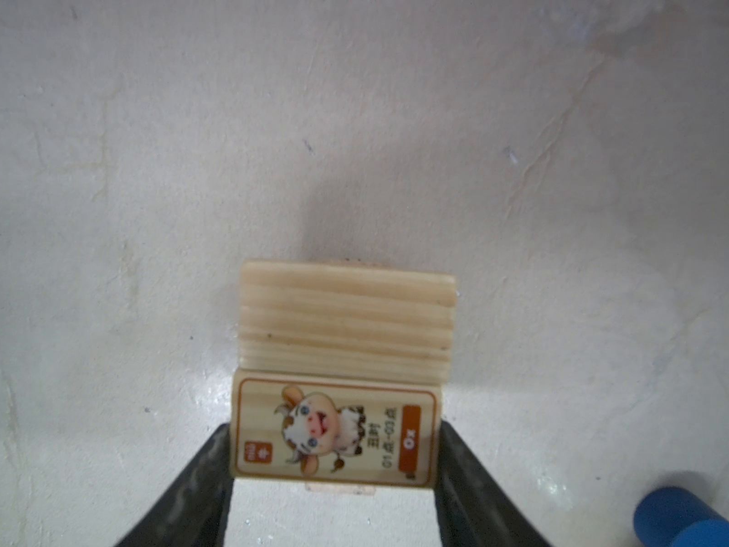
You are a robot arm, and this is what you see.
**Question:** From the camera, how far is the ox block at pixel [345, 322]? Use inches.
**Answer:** 3.3 in.

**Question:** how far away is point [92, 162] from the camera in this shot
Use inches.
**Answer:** 4.4 in.

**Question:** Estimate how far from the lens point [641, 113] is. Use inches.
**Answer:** 5.0 in.

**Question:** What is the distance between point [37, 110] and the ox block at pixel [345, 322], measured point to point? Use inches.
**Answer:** 5.7 in.

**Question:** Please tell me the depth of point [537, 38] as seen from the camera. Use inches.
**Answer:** 4.7 in.

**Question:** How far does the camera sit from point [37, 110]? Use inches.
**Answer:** 4.2 in.

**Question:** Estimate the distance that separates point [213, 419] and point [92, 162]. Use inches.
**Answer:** 4.4 in.

